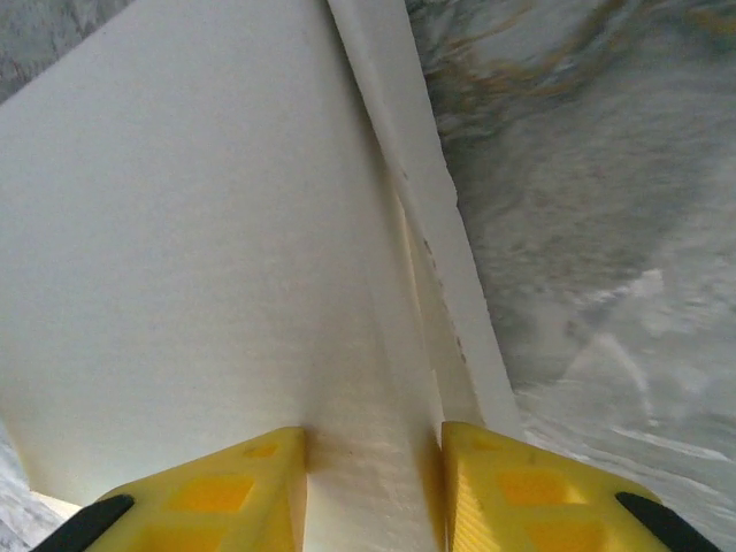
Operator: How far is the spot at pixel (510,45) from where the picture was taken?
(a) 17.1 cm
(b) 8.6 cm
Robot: b
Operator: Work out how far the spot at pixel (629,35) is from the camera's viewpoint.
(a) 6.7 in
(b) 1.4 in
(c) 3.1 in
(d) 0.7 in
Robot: c
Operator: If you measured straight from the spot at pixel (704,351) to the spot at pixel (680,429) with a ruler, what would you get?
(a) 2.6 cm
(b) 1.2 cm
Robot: a
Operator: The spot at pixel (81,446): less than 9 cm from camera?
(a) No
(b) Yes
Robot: a
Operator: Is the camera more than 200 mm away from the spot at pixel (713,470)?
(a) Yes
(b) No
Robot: b
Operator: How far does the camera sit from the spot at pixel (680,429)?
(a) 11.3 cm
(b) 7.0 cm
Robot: a
